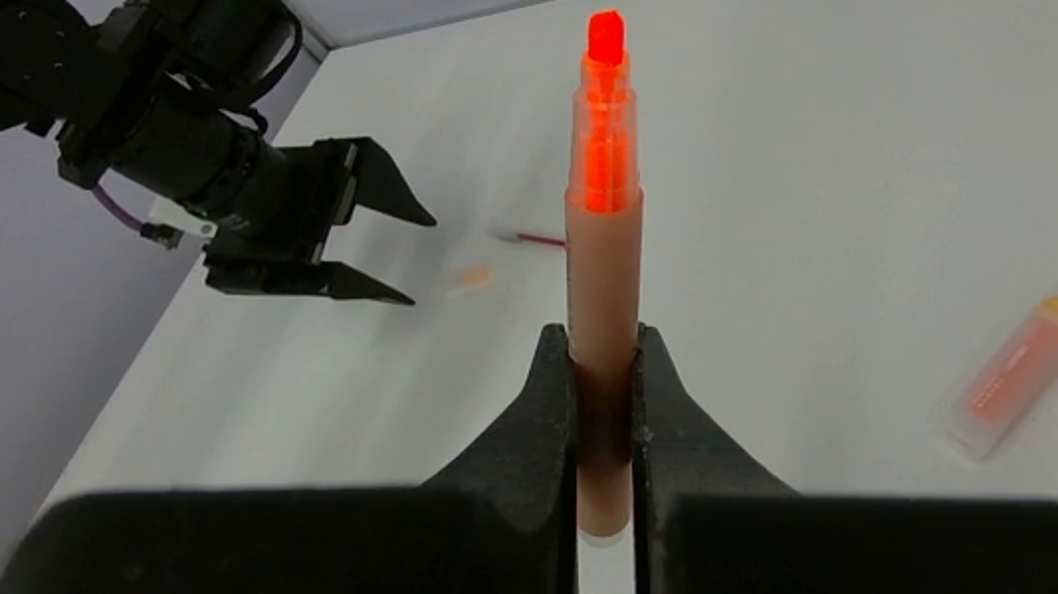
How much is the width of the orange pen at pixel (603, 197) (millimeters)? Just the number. 10
